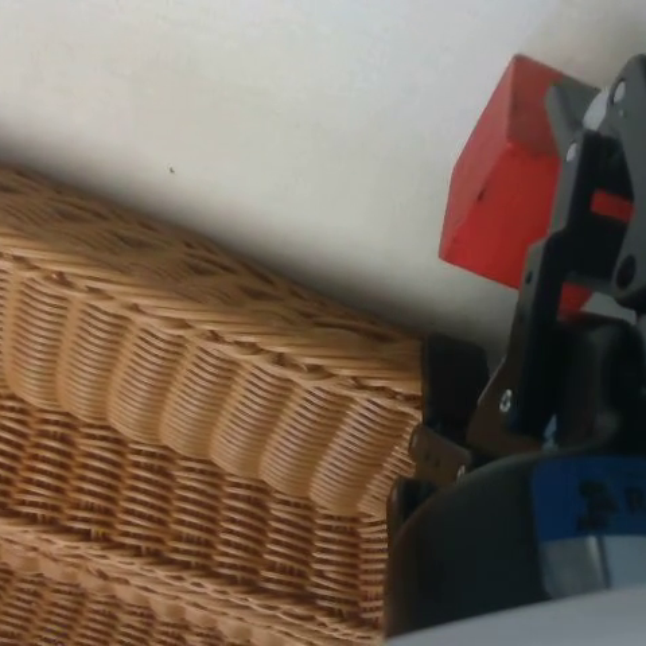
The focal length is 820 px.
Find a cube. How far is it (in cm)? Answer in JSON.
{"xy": [512, 202], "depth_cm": 23.1}
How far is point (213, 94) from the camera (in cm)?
27.4
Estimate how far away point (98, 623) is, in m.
0.55
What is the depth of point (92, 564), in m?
0.40
